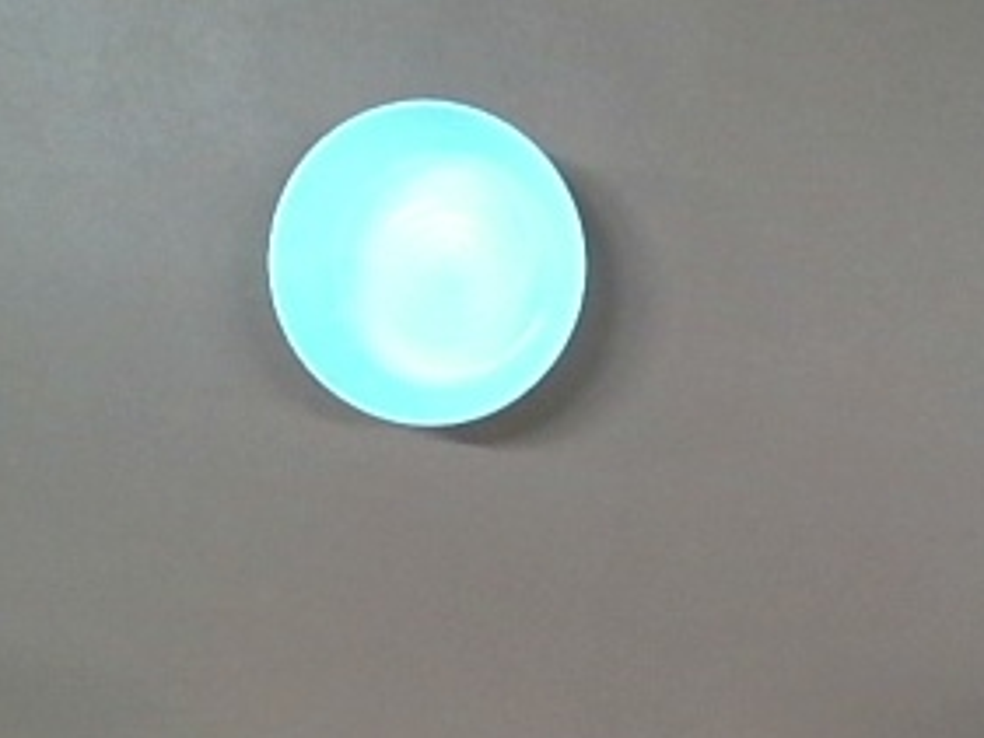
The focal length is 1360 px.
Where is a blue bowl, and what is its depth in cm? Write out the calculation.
Location: (425, 243)
Opposite edges: (425, 103), (425, 424)
Size in the image = 424 − 103 = 321 px
True size ≈ 12.2 cm
Depth = focal length × true size ÷ size in the image = 1360 × 12.2 ÷ 321 = 51.7 cm
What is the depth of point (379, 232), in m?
0.543
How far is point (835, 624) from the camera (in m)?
0.567
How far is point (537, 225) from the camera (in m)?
0.537
